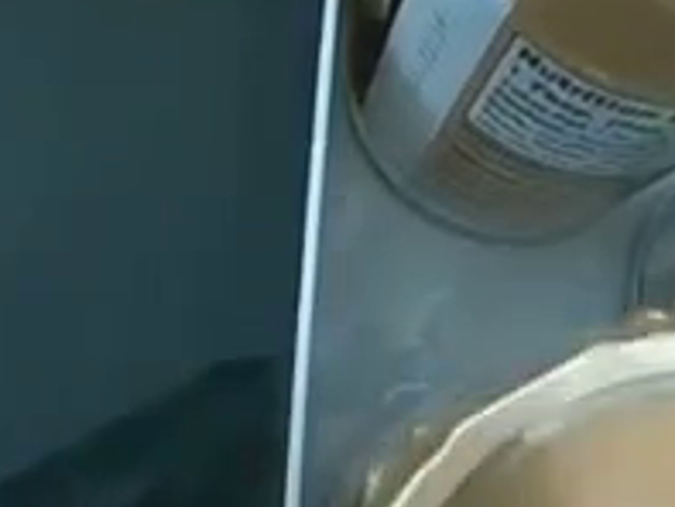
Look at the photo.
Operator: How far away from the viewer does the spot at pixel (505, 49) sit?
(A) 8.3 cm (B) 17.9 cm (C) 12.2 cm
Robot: C
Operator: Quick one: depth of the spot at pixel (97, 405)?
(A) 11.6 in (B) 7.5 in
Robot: B
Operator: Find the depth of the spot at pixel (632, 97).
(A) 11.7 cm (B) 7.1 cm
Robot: A
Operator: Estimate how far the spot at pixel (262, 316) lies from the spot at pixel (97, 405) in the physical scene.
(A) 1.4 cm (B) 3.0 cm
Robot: B
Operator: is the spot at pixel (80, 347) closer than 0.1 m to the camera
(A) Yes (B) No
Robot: B
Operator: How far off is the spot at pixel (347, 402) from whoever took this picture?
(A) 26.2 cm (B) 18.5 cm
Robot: B
